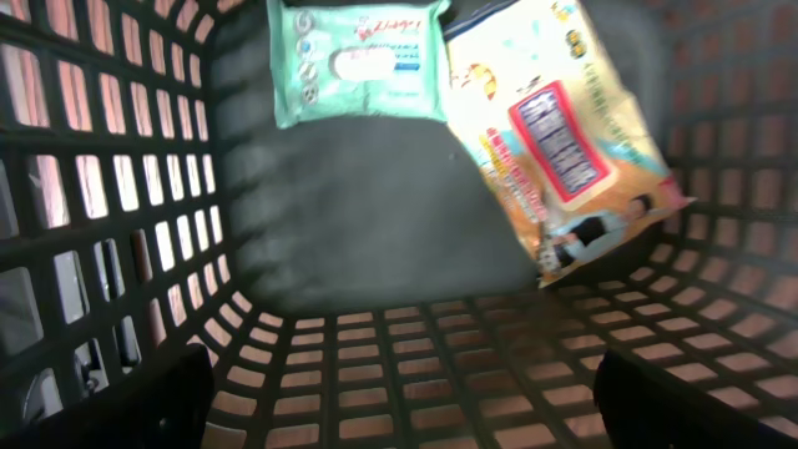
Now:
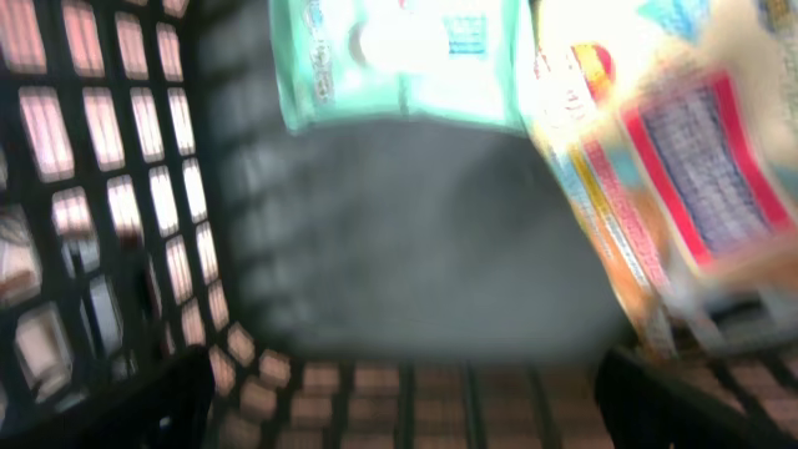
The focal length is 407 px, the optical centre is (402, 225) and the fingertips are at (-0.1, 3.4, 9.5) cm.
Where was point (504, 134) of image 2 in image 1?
[434, 124]
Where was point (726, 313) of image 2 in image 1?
[585, 233]
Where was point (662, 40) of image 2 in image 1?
[521, 62]
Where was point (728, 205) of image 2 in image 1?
[575, 163]
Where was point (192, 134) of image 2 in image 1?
[206, 130]
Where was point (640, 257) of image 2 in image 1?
[530, 202]
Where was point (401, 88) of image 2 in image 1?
[365, 95]
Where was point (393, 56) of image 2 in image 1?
[358, 72]
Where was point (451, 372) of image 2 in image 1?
[411, 308]
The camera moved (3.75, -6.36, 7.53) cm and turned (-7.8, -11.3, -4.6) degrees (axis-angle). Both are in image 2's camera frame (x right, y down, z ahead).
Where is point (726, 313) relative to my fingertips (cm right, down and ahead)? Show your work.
Match in image 1: (585, 233)
Lens distortion: small
Without the rotation = (585, 233) rotated by (7.8, 11.3, 4.6) degrees = (694, 195)
Parallax in y = 195 − 313 = -118 px
Pixels from centre = 195 − 225 = -30 px
Depth = (focal length × move down − pixels from centre × move ahead) ÷ parallax = (407 × (-6.36) − (-30) × 7.53) ÷ (-118) = (-2588.52 − (-225.9)) ÷ (-118) = -2362.62 ÷ (-118) = 20.0 cm
Right of the camera ≈ 16.2 cm
Down from the camera ≈ 4.4 cm
Offset = (right, down, depth) − fingertips = (16.2, 4.4, 20.0) − (-0.1, 3.4, 9.5) = (16.3, 1.0, 10.5) cm
Between the fingers? no
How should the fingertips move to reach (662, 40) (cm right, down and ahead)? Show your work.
Match in image 1: (521, 62)
Lens distortion: small
Without the rotation = (521, 62) rotated by (7.8, 11.3, 4.6) degrees = (645, -10)
Parallax in y = -10 − 40 = -50 px
Pixels from centre = -10 − 225 = -235 px
Depth = (focal length × move down − pixels from centre × move ahead) ÷ parallax = (407 × (-6.36) − (-235) × 7.53) ÷ (-50) = (-2588.52 − (-1769.55)) ÷ (-50) = -818.97 ÷ (-50) = 16.4 cm
Right of the camera ≈ 10.7 cm
Down from the camera ≈ -7.6 cm
Offset = (right, down, depth) − fingertips = (10.7, -7.6, 16.4) − (-0.1, 3.4, 9.5) = (10.8, -11.0, 6.9) cm
Between the fingers? no
